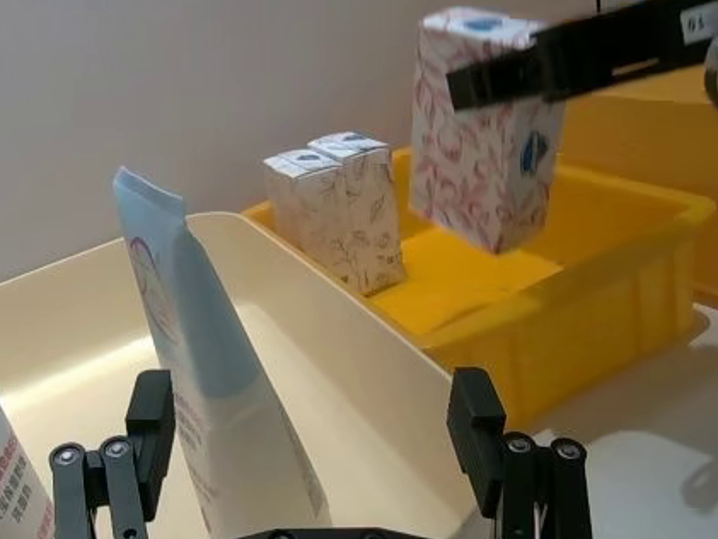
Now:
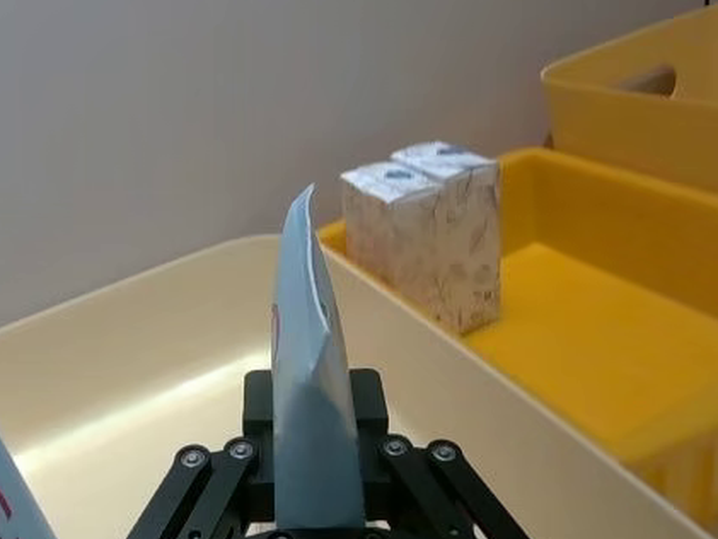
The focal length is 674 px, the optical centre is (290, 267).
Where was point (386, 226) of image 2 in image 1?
[295, 199]
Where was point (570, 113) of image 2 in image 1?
hidden
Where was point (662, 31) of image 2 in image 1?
hidden
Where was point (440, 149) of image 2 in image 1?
[347, 136]
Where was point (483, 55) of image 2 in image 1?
[393, 59]
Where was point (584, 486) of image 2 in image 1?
[401, 372]
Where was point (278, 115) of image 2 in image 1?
[212, 111]
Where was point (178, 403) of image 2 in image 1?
[129, 357]
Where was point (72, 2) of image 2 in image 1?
[33, 19]
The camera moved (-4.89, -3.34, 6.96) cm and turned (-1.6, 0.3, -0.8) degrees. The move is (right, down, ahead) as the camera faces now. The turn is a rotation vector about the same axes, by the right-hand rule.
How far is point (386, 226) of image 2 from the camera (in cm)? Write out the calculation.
Same point in image 1: (295, 199)
Lens distortion: small
Without the rotation = (295, 199) rotated by (1.6, -0.3, 0.8) degrees = (293, 180)
Parallax in x = 293 - 386 = -93 px
Pixels from centre = 293 - 290 = 3 px
Depth = (focal length * move right - pixels from centre * move ahead) / parallax = (674 * (-4.89) - 3 * 6.96) / (-93) = (-3295.86 - 20.88) / (-93) = -3316.74 / (-93) = 35.7 cm
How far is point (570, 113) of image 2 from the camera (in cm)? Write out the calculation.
Same point in image 1: hidden, so can't triangulate
Depth: about 41.2 cm
